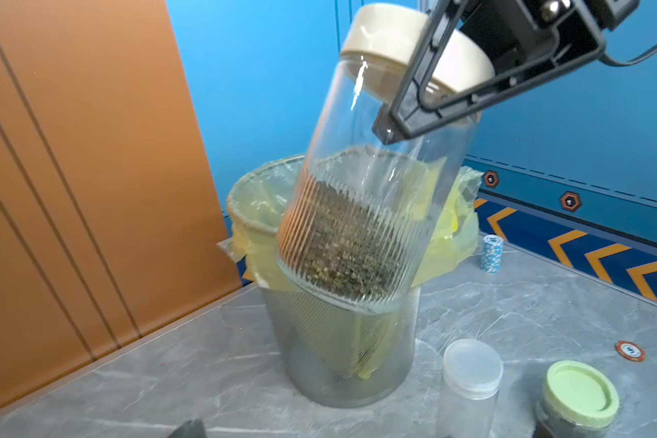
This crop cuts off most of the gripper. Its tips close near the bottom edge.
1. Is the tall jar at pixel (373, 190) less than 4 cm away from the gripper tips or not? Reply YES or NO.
NO
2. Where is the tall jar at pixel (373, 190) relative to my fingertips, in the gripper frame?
right by 0.1 cm, then up by 4.1 cm, then forward by 8.1 cm
